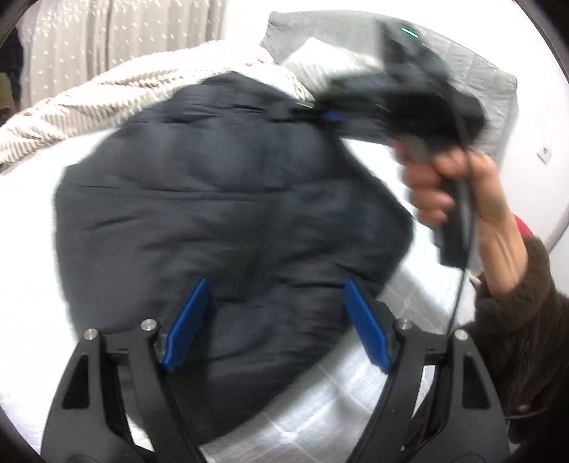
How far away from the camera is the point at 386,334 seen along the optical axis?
0.069 m

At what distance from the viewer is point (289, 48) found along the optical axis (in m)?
1.047

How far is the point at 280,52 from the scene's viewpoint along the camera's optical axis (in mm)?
1100

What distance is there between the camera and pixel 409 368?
50 millimetres

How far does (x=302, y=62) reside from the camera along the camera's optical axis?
0.905 metres

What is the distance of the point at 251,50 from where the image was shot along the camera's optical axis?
2.798 feet

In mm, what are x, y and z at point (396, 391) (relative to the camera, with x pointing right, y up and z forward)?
(34, -47, 43)

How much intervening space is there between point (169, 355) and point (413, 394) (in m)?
0.080

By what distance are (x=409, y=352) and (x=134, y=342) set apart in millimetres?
98

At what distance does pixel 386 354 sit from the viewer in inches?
2.43

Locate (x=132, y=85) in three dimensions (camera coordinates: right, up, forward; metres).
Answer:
(-0.525, 0.518, 0.547)

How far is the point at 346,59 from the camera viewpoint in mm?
781

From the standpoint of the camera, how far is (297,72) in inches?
37.33

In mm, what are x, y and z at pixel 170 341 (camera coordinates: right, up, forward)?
(-39, -42, 67)
